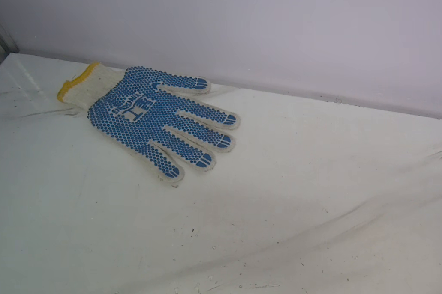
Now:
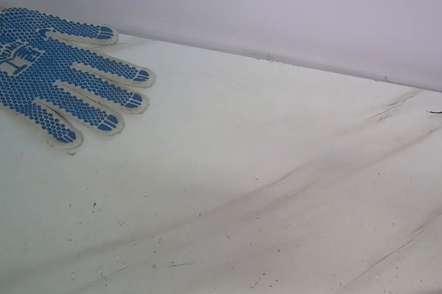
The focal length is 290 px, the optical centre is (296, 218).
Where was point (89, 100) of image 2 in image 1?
[189, 141]
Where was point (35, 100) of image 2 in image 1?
[149, 141]
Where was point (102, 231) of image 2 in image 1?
[199, 254]
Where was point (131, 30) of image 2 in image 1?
[221, 79]
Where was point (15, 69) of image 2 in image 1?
[134, 116]
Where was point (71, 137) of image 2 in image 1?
[176, 172]
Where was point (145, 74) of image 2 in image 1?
[232, 118]
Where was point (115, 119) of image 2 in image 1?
[209, 157]
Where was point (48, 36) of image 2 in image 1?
[158, 88]
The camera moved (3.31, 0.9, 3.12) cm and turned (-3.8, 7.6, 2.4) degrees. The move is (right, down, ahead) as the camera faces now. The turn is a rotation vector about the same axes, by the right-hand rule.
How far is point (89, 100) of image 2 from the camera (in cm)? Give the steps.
Same point in image 1: (189, 141)
Lens distortion: small, but non-square pixels can throw off triangulation
Depth ≈ 30.2 cm
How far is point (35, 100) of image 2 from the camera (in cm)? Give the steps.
Same point in image 1: (149, 141)
Lens distortion: small, but non-square pixels can throw off triangulation
Depth ≈ 28.8 cm
